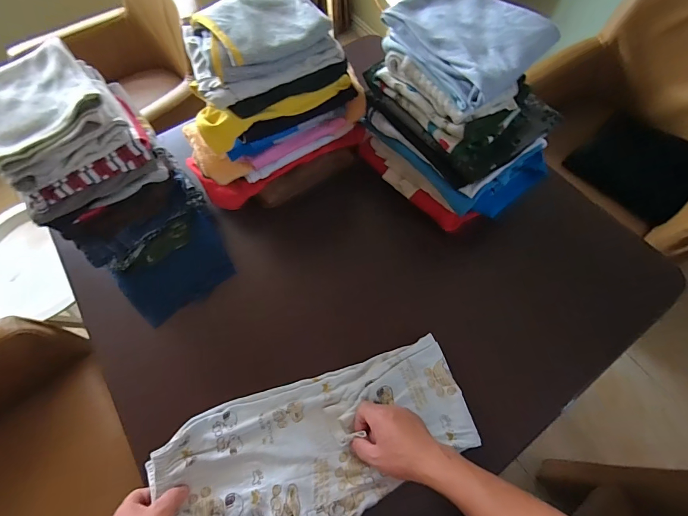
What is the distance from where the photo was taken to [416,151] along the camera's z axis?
662 millimetres

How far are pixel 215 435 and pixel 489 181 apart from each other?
0.63 meters

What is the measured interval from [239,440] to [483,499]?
364mm

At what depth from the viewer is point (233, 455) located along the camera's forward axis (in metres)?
0.57

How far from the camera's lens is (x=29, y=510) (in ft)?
2.86

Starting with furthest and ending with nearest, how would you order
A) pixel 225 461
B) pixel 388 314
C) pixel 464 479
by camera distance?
pixel 388 314 → pixel 225 461 → pixel 464 479

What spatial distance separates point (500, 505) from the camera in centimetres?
41.1

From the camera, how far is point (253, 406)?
601mm

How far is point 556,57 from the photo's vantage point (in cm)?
126.4

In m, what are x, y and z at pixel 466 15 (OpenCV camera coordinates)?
(0.189, -0.375, 0.534)

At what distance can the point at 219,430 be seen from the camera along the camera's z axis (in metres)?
0.58

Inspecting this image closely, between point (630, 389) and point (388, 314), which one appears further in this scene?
point (630, 389)

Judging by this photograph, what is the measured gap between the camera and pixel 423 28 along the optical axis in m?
0.52

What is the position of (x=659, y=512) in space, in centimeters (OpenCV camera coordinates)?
(67.9, 54.7, 79.0)

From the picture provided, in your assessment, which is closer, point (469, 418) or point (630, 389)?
point (469, 418)

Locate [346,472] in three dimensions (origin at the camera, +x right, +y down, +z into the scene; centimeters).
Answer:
(0.4, 32.5, 55.3)

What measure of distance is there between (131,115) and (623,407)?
176.2cm

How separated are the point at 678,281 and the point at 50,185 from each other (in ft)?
3.55

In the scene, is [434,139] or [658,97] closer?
[434,139]

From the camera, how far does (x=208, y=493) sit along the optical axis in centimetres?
54.6

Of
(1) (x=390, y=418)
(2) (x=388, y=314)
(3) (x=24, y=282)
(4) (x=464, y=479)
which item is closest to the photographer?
(4) (x=464, y=479)

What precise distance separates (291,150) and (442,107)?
0.952 feet

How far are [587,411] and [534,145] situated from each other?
3.760ft
